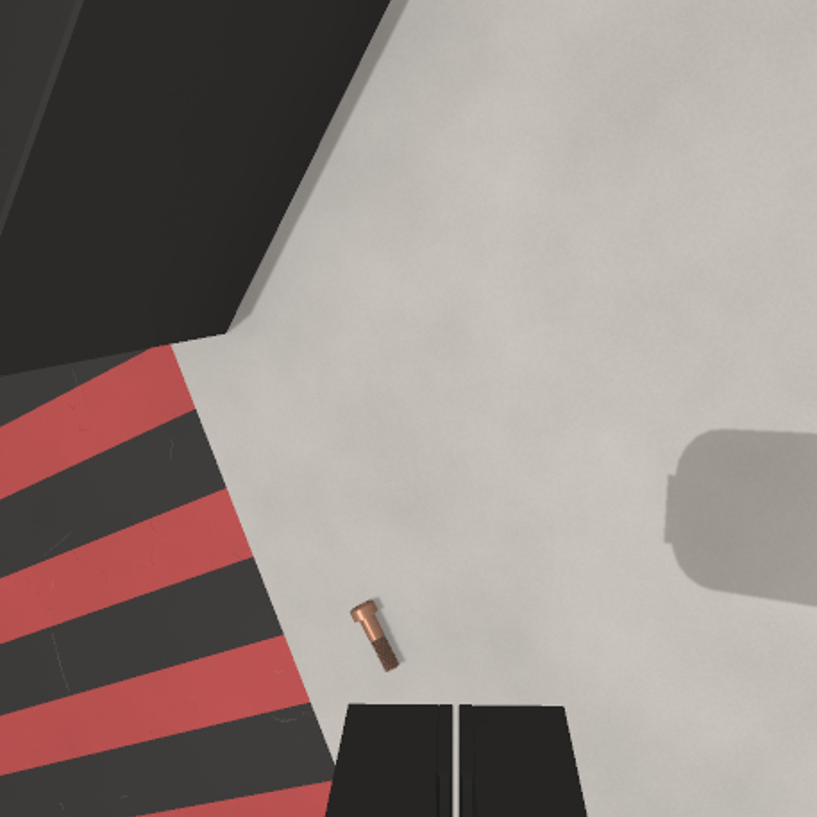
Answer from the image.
How far ahead, along the approach direction, is the spot at pixel column 106, row 367 from the gripper fingers? Tell me briefly.
Approx. 17.4 cm.
in gripper frame, up/down to the spot at pixel column 106, row 367? Tell me briefly.
Around 2.4 cm up, I think.
Gripper aimed at the spot at pixel column 662, row 581, within 3 cm? (yes/no)
No.
